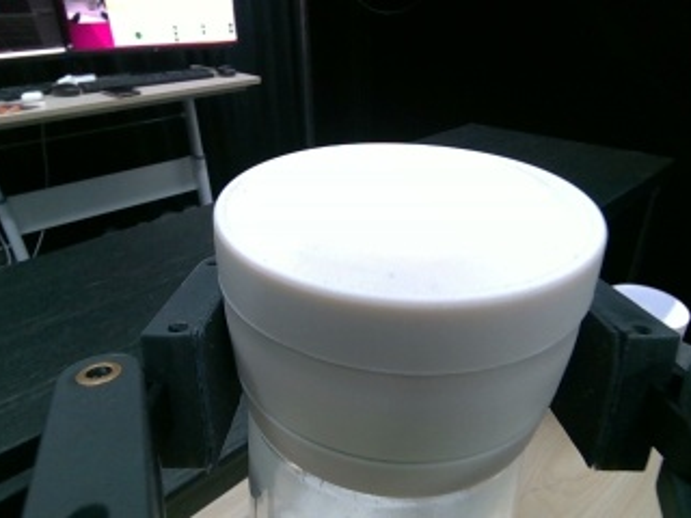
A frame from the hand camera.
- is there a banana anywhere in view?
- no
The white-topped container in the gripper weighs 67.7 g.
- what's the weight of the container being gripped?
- 67.7 g
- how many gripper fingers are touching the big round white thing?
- two
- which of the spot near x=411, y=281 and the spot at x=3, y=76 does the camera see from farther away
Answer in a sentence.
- Of the pair the spot near x=411, y=281 and the spot at x=3, y=76, the one farther out is the spot at x=3, y=76.
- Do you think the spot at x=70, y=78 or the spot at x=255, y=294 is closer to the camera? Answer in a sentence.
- Checking the spot at x=70, y=78 against the spot at x=255, y=294, the one with less depth is the spot at x=255, y=294.
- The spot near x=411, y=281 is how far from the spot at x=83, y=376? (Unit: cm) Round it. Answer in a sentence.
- The actual distance between the spot at x=83, y=376 and the spot near x=411, y=281 is close to 5 cm.
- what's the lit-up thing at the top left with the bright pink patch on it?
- a monitor screen
